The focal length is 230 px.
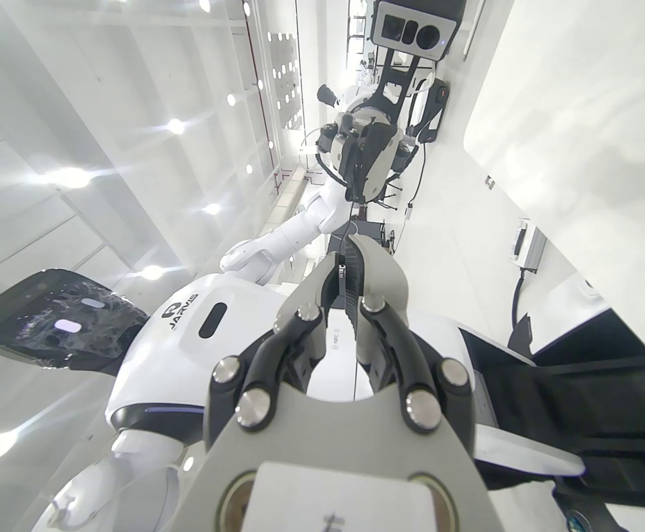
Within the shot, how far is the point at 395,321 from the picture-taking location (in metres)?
0.08

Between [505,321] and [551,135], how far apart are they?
133.1 cm

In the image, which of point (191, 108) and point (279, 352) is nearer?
point (279, 352)

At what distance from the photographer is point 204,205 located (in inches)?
199.27

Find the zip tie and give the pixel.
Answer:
[347,224]

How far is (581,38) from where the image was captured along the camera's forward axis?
0.990ft

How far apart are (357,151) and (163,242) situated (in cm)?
547.2

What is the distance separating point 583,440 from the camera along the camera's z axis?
18.43 inches

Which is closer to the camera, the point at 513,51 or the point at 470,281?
the point at 513,51

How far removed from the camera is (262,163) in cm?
675.4

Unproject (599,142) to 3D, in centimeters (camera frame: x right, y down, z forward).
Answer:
(30.9, -12.7, 26.9)

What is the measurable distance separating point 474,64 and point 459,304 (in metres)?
2.14

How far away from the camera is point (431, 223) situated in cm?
271.9

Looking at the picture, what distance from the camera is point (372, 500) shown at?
0.04 meters

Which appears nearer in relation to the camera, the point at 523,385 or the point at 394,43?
the point at 394,43

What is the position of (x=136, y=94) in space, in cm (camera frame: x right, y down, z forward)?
(-332.3, -249.2, 364.7)

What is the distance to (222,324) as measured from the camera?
1.320ft

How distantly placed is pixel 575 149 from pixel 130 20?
5800 millimetres
